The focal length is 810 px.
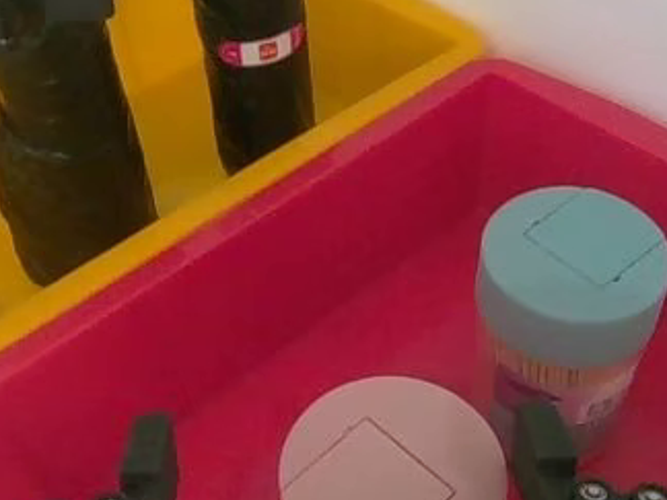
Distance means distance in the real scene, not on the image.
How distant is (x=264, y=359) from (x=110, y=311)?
0.249ft

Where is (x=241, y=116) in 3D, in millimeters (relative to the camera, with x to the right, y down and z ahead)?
(-37, -53, 322)

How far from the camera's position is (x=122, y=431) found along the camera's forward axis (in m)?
0.257

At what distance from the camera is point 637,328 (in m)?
0.205

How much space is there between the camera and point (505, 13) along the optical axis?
12.18 inches

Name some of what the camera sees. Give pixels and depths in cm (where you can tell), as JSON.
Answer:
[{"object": "garbage bag", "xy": [64, 136], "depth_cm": 26.4}, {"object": "red-and-white label band", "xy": [258, 48]}]

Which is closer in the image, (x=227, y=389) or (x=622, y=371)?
(x=622, y=371)

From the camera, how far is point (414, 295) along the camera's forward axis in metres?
0.310

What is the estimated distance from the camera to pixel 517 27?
1.009 feet

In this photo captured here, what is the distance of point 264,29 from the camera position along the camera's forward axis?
29.7 centimetres

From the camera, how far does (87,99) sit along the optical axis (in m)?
0.260

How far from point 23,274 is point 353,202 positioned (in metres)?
0.152

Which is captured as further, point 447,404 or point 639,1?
point 639,1

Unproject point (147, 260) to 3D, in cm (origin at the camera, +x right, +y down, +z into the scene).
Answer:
(-5.6, 0.3, 24.0)

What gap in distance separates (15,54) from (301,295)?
0.122m

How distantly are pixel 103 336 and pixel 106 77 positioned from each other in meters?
0.090

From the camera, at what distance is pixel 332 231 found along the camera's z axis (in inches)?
11.06
